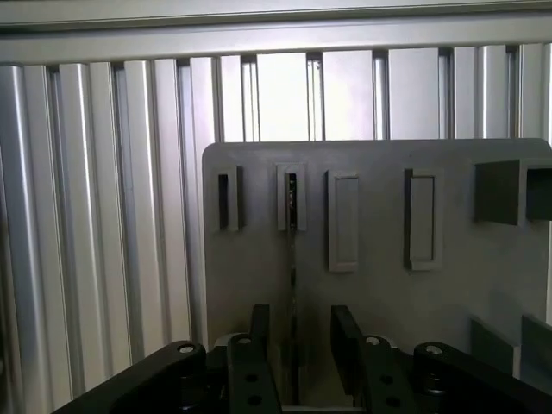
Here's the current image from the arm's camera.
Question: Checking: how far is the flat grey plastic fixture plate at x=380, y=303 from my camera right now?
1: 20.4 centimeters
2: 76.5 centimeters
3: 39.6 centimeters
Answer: 1: 20.4 centimeters

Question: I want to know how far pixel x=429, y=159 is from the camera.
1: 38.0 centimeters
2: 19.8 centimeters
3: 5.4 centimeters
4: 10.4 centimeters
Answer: 2: 19.8 centimeters

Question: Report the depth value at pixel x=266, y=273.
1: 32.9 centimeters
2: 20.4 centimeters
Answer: 2: 20.4 centimeters

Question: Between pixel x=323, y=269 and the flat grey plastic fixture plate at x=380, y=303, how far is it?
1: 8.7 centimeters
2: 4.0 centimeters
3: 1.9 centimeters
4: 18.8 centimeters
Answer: 2: 4.0 centimeters

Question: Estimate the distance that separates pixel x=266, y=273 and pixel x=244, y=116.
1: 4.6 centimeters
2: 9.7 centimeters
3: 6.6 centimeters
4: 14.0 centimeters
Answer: 2: 9.7 centimeters

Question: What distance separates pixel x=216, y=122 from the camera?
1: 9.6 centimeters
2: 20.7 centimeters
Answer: 2: 20.7 centimeters

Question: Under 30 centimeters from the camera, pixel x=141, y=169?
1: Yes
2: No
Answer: 1: Yes

